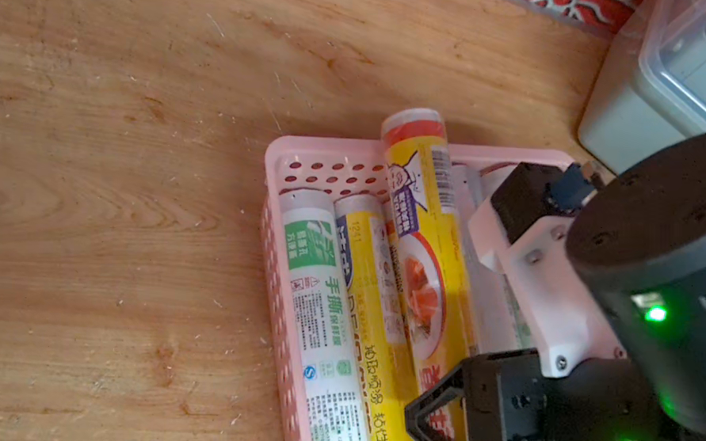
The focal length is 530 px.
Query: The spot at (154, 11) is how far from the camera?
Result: 17.9in
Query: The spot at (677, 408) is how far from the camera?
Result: 5.6in
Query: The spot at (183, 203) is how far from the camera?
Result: 15.5in
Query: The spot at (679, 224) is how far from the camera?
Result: 5.1in
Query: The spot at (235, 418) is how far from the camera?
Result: 13.5in
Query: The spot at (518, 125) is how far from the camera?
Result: 21.6in
